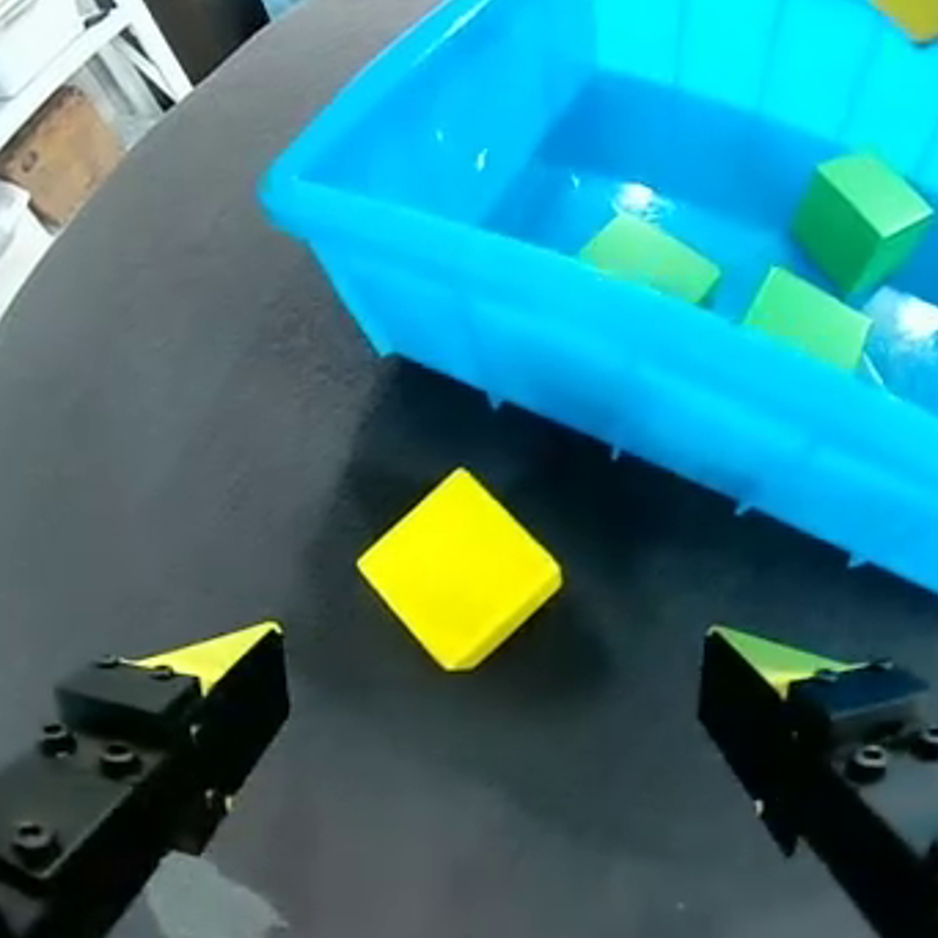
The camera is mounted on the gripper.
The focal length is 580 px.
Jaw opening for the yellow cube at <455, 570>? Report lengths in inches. 1.2 in
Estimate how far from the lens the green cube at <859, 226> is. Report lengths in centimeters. 12.8 cm
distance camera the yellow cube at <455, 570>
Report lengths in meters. 0.113 m
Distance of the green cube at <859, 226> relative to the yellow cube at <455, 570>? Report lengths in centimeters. 13.7 cm
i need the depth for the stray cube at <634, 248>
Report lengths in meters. 0.130 m
